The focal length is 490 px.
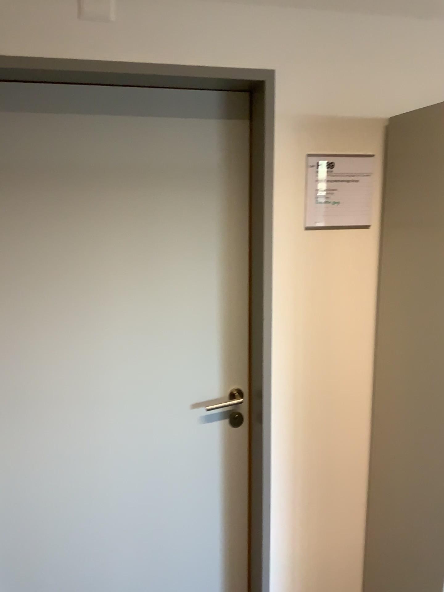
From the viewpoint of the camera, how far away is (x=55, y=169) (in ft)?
4.68

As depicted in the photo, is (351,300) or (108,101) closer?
(108,101)

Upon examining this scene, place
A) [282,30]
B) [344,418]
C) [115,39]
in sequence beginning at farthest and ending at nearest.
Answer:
1. [344,418]
2. [282,30]
3. [115,39]

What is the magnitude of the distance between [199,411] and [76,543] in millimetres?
593

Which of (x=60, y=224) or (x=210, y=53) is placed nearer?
(x=210, y=53)

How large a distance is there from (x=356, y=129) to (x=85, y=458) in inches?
52.4

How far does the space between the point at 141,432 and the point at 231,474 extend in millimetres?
357

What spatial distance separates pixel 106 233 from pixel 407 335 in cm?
93

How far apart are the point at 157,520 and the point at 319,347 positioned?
0.81 meters

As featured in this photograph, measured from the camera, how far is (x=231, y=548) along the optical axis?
1.76 meters

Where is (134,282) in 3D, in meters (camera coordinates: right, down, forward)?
(-0.27, -0.02, 1.53)

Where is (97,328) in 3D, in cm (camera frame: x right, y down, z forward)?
(-38, 12, 153)

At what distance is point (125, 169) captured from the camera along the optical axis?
4.83 ft

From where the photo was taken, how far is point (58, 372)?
153cm

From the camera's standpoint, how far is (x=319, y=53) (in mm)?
1410

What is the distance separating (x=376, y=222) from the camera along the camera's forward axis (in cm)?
151

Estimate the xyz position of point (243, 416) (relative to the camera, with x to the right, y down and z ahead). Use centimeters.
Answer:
(7, 43, 169)

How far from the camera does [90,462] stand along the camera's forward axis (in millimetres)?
1604

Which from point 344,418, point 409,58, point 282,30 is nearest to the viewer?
point 282,30

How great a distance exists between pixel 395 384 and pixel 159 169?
0.96 metres

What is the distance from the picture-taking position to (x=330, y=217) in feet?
4.92

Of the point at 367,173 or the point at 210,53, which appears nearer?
the point at 210,53

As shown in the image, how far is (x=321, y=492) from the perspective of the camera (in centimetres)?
166
